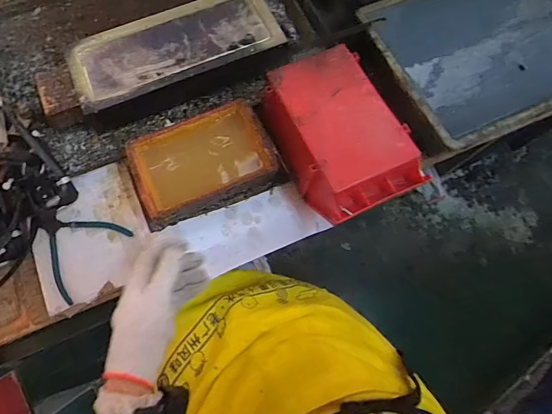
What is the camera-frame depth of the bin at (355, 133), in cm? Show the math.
Edge pixels: (302, 58), (377, 206)
Physical span across the line of sight ≈ 24.7 cm
Apparent span = √((377 - 302)² + (206 - 58)²) = 166 px
Focal length ≈ 390 px
Distance = focal length · physical span / apparent span = 390 · 24.7 / 166 = 58.0 cm
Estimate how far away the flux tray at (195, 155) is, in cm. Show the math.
Edge pixels: (135, 190), (270, 138)
Physical span across the line of sight ≈ 22.4 cm
Apparent span = √((270 - 135)² + (190 - 138)²) = 145 px
Distance = focal length · physical span / apparent span = 390 · 22.4 / 145 = 60.2 cm
